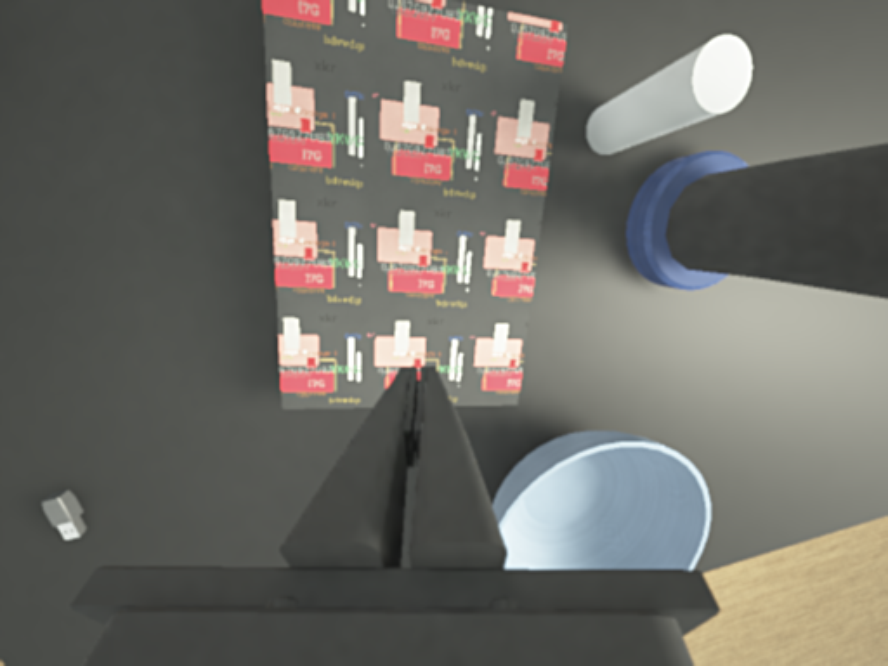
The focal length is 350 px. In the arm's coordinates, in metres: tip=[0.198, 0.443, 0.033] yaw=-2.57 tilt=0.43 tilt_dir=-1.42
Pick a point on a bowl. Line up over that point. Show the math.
Bowl: at (602, 505)
Spot straight below the gripper: (400, 314)
Gap right in the picture ≈ 0.168 m
Gap up in the picture ≈ -0.177 m
Picture right, in the arm's axes = (cos(yaw), sin(yaw)) = (cos(-2.57), sin(-2.57)) = (-0.841, -0.541)
Picture up, in the arm's axes = (-sin(yaw), cos(yaw)) = (0.541, -0.841)
Move = gap right × picture right + gap up × picture up = 0.168 × (-0.841, -0.541) + (-0.177) × (0.541, -0.841) = (-0.237, 0.058) m
Goal = tip + move = (0.198, 0.443) + (-0.237, 0.058) = (-0.039, 0.501) m
Distance to move = √((-0.237)² + 0.058²) = 0.244 m
Lined up already (within 0.02 m)? 0.244 ≥ 0.02, so no
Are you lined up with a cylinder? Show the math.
Cylinder: at (673, 96)
Spot straight below the gripper: (400, 314)
Gap right in the picture ≈ 0.125 m
Gap up in the picture ≈ 0.105 m
Picture right, in the arm's axes = (cos(yaw), sin(yaw)) = (cos(-2.57), sin(-2.57)) = (-0.841, -0.541)
Picture up, in the arm's axes = (-sin(yaw), cos(yaw)) = (0.541, -0.841)
Move = gap right × picture right + gap up × picture up = 0.125 × (-0.841, -0.541) + 0.105 × (0.541, -0.841) = (-0.048, -0.156) m
Goal = tip + move = (0.198, 0.443) + (-0.048, -0.156) = (0.150, 0.287) m
Distance to move = √((-0.048)² + (-0.156)²) = 0.163 m
Lined up (within 0.02 m)? 0.163 ≥ 0.02, so no
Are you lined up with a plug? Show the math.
Plug: at (65, 514)
Spot straight below the gripper: (400, 314)
Gap right in the picture ≈ -0.209 m
Gap up in the picture ≈ -0.121 m
Picture right, in the arm's axes = (cos(yaw), sin(yaw)) = (cos(-2.57), sin(-2.57)) = (-0.841, -0.541)
Picture up, in the arm's axes = (-sin(yaw), cos(yaw)) = (0.541, -0.841)
Move = gap right × picture right + gap up × picture up = -0.209 × (-0.841, -0.541) + (-0.121) × (0.541, -0.841) = (0.110, 0.215) m
Goal = tip + move = (0.198, 0.443) + (0.110, 0.215) = (0.308, 0.658) m
Distance to move = √(0.110² + 0.215²) = 0.242 m
Lined up (within 0.02 m)? 0.242 ≥ 0.02, so no
